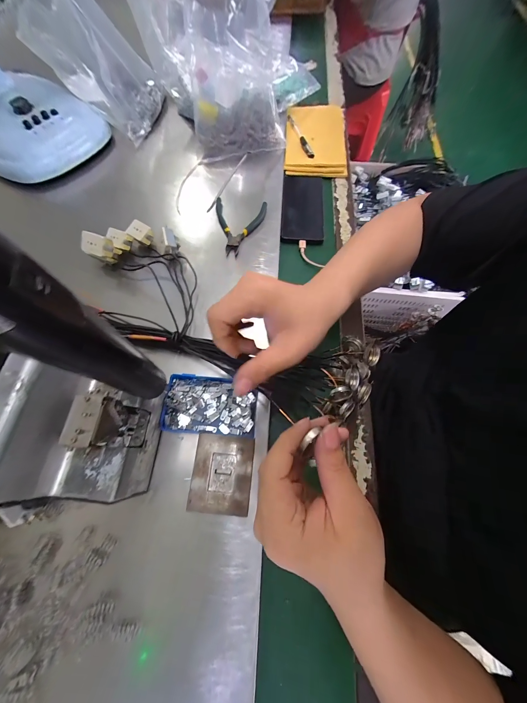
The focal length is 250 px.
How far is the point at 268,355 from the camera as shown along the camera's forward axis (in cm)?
20.4

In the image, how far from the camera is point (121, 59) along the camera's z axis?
487mm

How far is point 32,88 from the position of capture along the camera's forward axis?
475 millimetres

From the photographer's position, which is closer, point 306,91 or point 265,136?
point 265,136

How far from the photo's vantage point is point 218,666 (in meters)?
0.232

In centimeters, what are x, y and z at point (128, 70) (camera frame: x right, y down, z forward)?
(-26.6, -54.9, 50.3)

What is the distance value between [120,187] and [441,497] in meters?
0.864

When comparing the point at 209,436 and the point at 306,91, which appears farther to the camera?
the point at 306,91

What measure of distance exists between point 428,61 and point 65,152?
189.8 centimetres

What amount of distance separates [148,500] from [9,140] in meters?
0.635

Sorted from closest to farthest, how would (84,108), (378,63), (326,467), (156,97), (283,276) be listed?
(326,467), (283,276), (84,108), (156,97), (378,63)

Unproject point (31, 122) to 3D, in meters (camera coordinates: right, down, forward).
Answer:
(-0.404, -0.397, 0.441)

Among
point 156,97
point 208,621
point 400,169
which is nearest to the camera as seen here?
point 208,621

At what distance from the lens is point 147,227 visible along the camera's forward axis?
39.4cm

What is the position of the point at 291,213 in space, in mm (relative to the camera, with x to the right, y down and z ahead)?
(52, -262, 488)

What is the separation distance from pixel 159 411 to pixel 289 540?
0.216 m

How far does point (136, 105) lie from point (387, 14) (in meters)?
1.035

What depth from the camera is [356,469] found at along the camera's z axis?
317 mm

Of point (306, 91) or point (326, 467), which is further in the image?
point (306, 91)

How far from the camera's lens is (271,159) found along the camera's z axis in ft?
1.736

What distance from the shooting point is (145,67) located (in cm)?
52.0

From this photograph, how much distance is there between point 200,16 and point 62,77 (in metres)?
0.292

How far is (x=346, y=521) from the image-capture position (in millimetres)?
153
